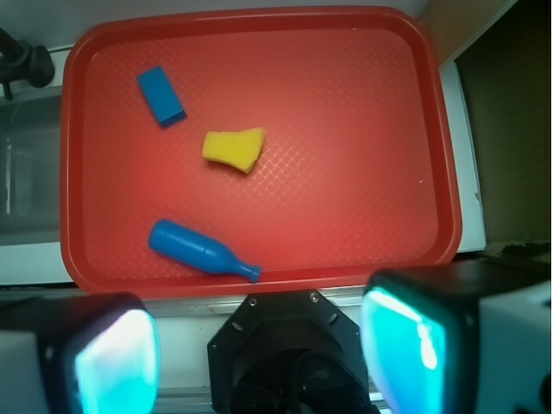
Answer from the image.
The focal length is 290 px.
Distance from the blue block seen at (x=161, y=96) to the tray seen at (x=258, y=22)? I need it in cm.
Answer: 13.0 cm
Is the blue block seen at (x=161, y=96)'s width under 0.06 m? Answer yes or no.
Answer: yes
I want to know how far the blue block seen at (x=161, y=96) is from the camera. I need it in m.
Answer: 0.289 m
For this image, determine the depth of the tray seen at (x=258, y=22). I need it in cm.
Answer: 29.5 cm
